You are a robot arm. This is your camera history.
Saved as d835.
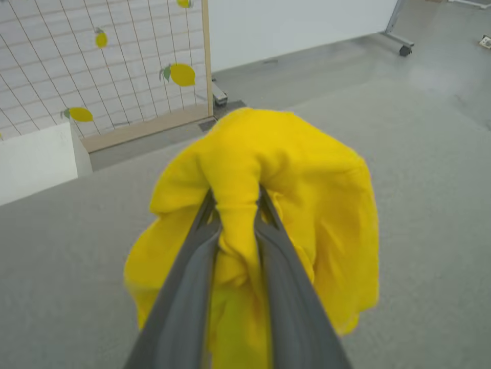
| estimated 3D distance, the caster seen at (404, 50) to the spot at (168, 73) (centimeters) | 138.0 |
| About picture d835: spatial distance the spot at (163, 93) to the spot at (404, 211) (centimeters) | 74.6 |
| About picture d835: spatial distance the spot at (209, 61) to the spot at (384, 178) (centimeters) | 67.0 |
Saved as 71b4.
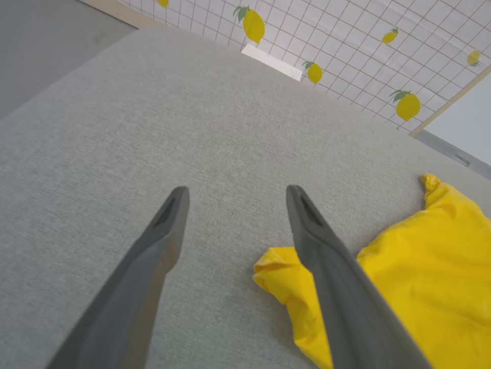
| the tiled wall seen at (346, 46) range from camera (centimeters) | 76.9 |
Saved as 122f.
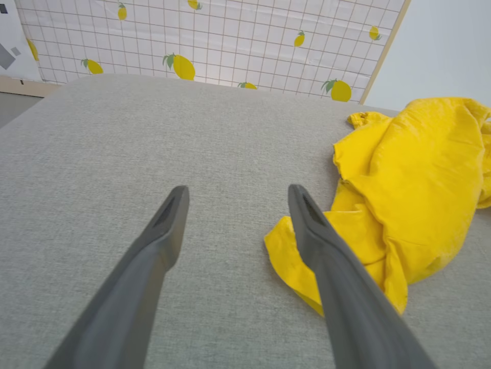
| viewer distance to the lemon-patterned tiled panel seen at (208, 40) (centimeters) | 81.1 |
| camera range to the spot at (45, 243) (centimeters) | 17.1 |
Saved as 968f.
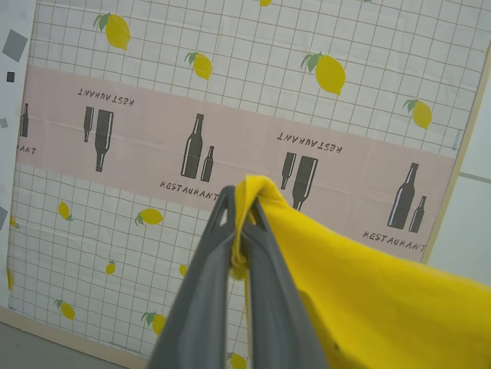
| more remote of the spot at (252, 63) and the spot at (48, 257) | spot at (48, 257) |
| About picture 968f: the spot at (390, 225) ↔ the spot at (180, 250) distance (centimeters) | 59.4 |
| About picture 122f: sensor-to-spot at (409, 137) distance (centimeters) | 27.6 |
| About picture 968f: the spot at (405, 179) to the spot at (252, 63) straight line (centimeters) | 51.5 |
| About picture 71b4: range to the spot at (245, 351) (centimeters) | 17.9 |
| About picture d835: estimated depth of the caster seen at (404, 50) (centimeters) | 141.1 |
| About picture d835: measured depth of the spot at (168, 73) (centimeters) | 75.9 |
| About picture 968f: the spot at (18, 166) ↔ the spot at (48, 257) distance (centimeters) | 29.8 |
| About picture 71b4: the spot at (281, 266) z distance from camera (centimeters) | 18.3 |
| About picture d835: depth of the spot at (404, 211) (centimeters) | 33.9 |
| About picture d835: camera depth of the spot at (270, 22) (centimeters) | 101.3 |
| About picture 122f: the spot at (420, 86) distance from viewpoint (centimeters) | 109.6 |
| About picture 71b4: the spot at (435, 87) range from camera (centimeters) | 79.1 |
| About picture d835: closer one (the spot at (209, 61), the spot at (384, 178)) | spot at (384, 178) |
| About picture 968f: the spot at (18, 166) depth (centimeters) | 69.0 |
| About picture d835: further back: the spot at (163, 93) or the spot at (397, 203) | spot at (163, 93) |
